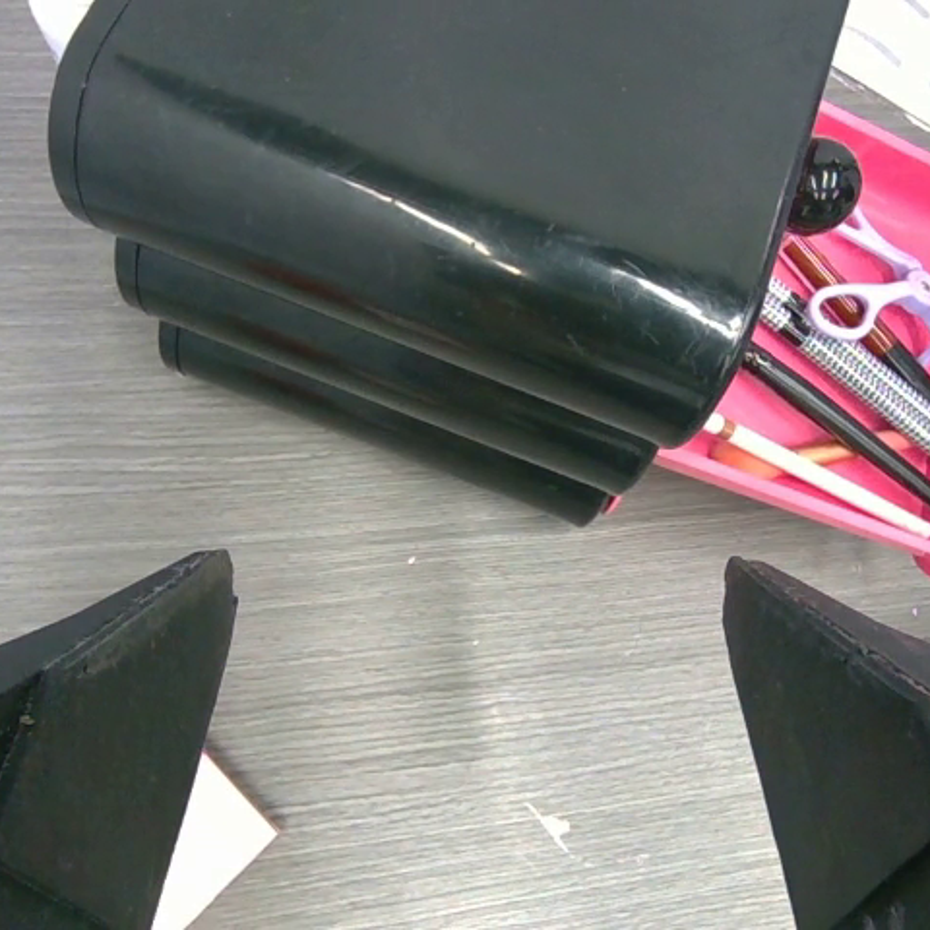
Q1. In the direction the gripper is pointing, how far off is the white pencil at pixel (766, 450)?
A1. 12.7cm

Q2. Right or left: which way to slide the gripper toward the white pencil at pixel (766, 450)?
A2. right

